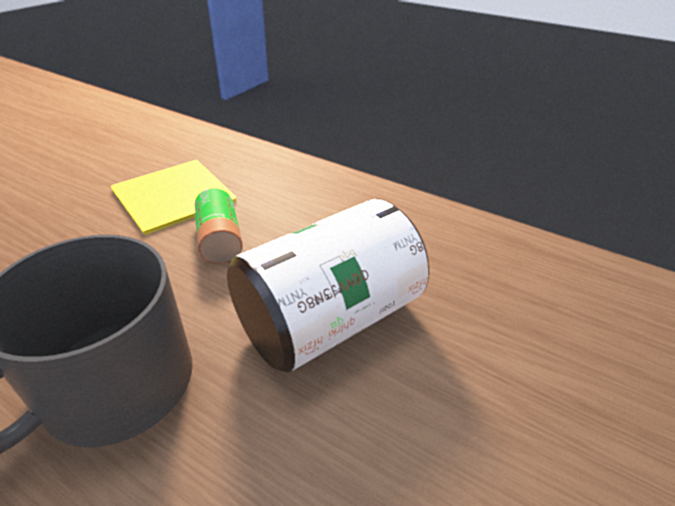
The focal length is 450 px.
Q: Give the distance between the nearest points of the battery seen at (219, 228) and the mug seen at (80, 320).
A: 6.0 cm.
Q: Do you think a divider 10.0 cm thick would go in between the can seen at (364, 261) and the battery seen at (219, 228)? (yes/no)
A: No.
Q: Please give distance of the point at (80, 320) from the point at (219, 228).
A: 10.9 cm.
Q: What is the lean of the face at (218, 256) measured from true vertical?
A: 0°.
